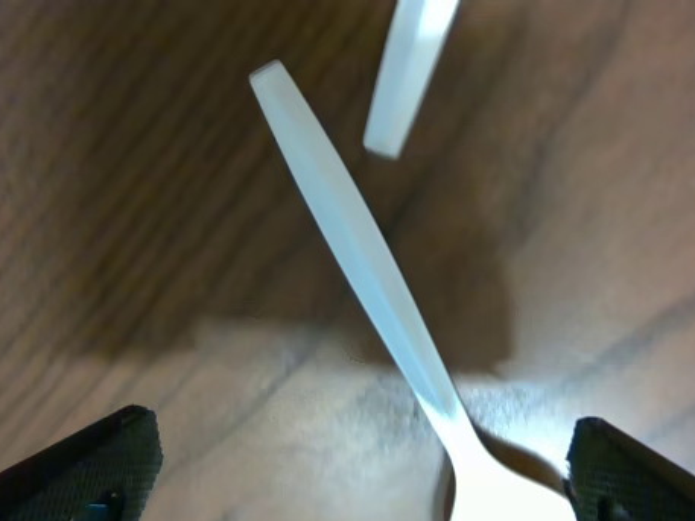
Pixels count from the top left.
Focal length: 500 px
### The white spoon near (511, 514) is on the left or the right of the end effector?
right

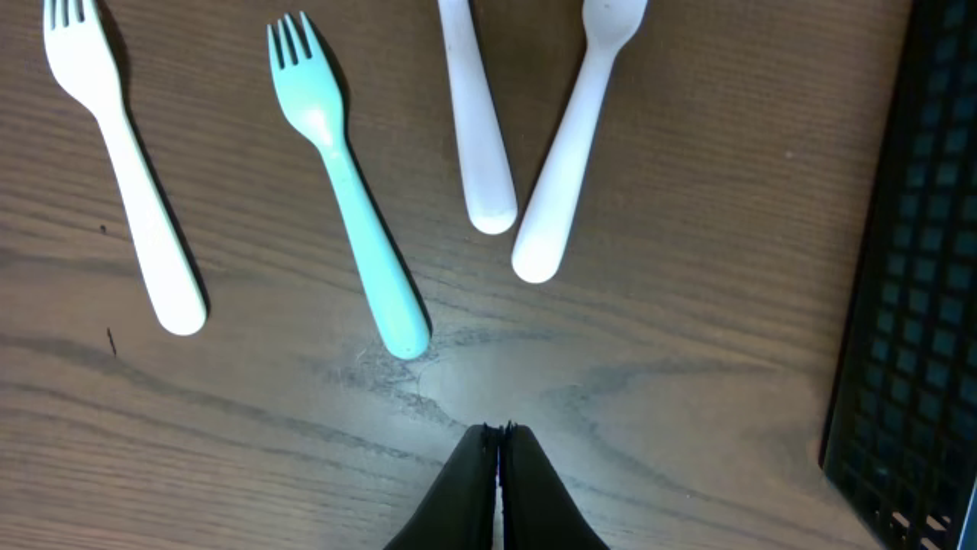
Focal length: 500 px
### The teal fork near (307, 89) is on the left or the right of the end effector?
left

